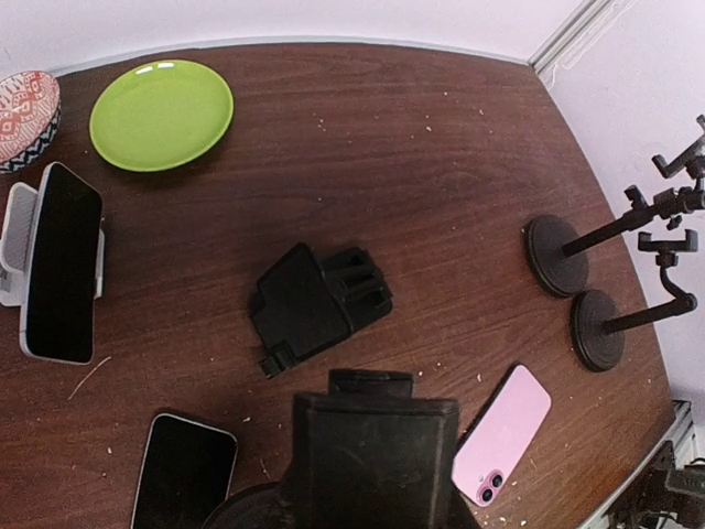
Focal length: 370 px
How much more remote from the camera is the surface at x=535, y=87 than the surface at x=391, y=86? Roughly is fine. 13 centimetres
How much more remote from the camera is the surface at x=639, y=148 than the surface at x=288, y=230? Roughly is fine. 16 centimetres
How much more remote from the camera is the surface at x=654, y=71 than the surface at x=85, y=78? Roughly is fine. 11 centimetres
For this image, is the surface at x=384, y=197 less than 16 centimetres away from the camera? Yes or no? no
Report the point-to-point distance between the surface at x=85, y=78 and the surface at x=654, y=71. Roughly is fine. 83 centimetres
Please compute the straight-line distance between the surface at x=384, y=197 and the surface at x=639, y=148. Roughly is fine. 49 centimetres
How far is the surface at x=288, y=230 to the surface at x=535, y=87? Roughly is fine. 54 centimetres
